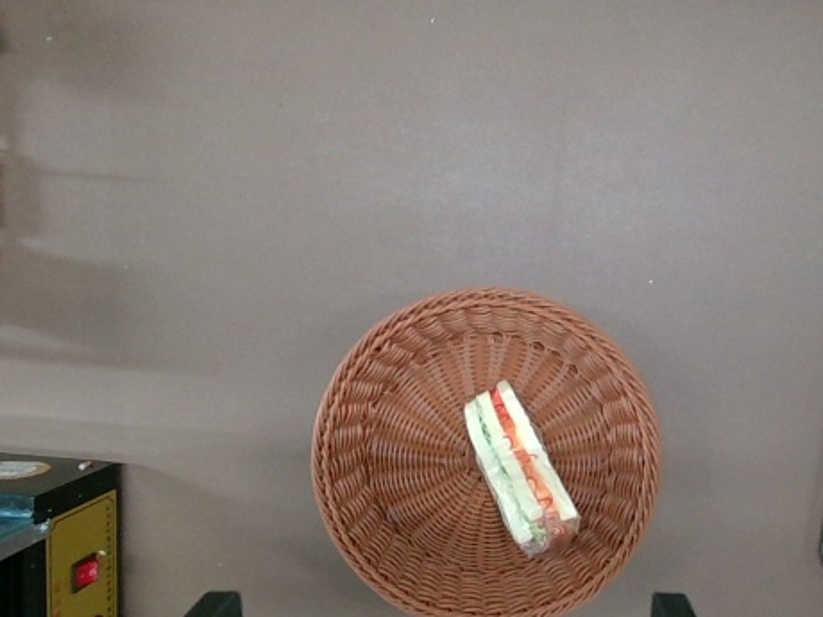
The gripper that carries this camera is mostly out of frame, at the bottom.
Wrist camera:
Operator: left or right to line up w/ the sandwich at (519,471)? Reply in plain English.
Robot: To bring the tool in line with the sandwich at (519,471), nudge it right.
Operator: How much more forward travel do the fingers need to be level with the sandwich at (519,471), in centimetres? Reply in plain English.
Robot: The axial distance from the jaws to the sandwich at (519,471) is 36.1 cm.
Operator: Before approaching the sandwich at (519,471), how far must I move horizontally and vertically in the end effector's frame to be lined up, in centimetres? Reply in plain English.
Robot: The sideways and vertical offset from the gripper's axis to the sandwich at (519,471) is 2.6 cm to the right and 7.7 cm down.
